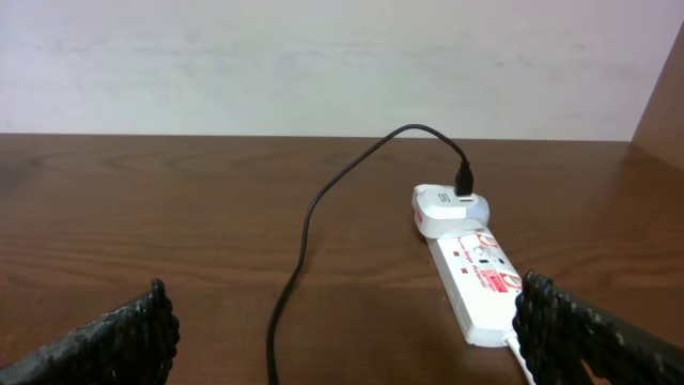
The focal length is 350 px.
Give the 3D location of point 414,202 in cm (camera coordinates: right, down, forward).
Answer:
(8.2, 1.3, 37.8)

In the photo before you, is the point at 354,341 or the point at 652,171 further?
the point at 652,171

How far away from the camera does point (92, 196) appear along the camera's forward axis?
44.6 cm

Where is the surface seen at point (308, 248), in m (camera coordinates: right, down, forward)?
(-0.033, 0.061, 0.369)

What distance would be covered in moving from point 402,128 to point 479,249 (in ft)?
0.98

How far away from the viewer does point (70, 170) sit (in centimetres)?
50.2

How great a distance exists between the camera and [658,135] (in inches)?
22.81

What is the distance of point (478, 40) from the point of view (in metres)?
0.54

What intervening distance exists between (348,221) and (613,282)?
272 mm

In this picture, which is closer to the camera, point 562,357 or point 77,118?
point 562,357

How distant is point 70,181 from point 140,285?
26.4cm

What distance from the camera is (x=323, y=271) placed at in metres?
0.34

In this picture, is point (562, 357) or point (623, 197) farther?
point (623, 197)

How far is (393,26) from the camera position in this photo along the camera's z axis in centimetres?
53.0

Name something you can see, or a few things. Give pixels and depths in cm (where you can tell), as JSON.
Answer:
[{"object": "cable", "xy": [305, 231]}, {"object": "socket", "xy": [482, 283], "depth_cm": 29.6}]

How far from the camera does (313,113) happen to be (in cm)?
60.0

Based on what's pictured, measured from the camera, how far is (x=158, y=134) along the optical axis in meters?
0.61

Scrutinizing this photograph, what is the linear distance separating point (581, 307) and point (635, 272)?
1.224ft
